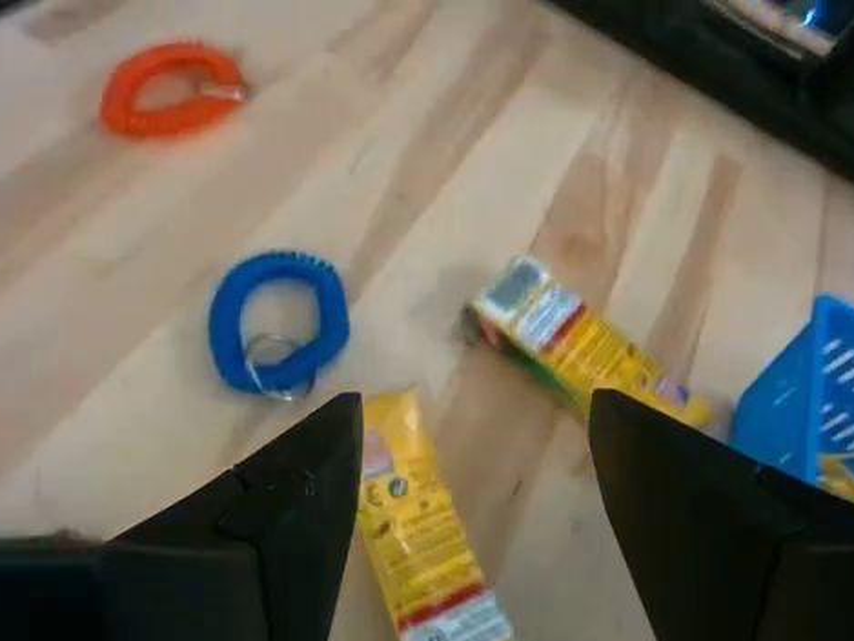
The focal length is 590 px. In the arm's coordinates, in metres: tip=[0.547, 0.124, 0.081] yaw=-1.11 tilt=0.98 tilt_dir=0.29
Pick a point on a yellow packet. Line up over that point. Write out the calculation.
Yellow packet: at (450, 621)
Going straight down, the gripper lands at: (414, 519)
Offset right in the image ≈ 0.010 m
Offset up in the image ≈ -0.024 m
Image right, in the arm's axes = (cos(yaw), sin(yaw)) = (cos(-1.11), sin(-1.11)) = (0.445, -0.896)
Image up, in the arm's axes = (-sin(yaw), cos(yaw)) = (0.896, 0.445)
Move = offset right * image right + offset up * image up = 0.010 * (0.445, -0.896) + (-0.024) * (0.896, 0.445) = (-0.017, -0.020) m
New position = tip + move = (0.547, 0.124) + (-0.017, -0.020) = (0.530, 0.104) m
Distance to move = sqrt((-0.017)^2 + (-0.020)^2) = 0.026 m
Lined up before the move (within 0.02 m)? 0.026 >= 0.02, so no
